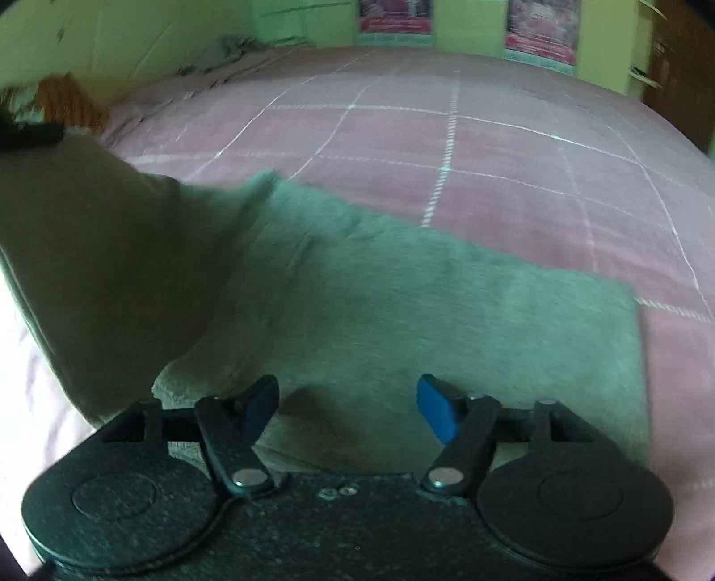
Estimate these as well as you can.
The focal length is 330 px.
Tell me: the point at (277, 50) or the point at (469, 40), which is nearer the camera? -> the point at (277, 50)
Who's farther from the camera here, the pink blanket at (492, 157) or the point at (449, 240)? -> the pink blanket at (492, 157)
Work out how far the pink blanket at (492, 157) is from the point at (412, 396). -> 29.9 cm
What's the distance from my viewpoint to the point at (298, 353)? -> 18.2 cm
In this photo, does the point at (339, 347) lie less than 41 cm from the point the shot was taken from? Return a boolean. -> true
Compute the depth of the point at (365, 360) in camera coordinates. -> 17.6 cm
